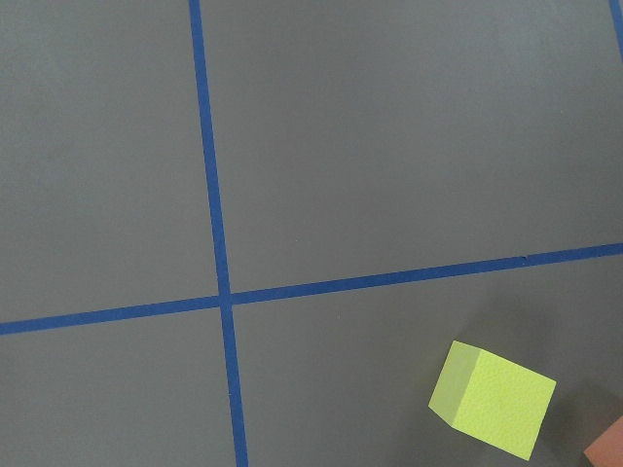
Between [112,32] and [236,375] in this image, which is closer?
[236,375]

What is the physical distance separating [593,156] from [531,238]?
0.099 m

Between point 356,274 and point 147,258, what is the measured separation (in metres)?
0.181

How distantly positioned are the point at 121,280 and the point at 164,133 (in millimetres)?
134

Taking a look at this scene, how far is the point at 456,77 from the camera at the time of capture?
0.416 meters

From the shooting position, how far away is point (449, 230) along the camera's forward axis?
0.400 metres

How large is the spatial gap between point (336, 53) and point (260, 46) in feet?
0.229

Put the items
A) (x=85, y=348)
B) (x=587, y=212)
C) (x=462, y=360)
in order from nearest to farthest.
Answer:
(x=462, y=360) < (x=85, y=348) < (x=587, y=212)

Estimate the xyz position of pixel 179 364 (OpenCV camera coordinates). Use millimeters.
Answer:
(-111, 108, 379)

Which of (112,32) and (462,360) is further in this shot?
(112,32)

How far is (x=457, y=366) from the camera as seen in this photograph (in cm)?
35.9

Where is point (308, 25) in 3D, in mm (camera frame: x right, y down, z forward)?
(-3, -194, 417)

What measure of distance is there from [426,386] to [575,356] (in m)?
0.133

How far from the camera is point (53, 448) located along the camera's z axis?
14.49 inches

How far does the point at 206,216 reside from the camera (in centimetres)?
39.4

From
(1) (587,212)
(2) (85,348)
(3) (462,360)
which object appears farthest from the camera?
(1) (587,212)

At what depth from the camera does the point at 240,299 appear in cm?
38.7

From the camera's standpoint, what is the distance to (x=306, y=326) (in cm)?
38.6

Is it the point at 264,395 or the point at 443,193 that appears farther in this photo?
the point at 443,193

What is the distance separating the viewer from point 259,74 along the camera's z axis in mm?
410

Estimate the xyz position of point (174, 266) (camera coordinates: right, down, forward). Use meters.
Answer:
(-0.117, 0.026, 0.388)

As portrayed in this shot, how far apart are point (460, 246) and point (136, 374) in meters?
0.298

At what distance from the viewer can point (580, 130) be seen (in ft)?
1.358
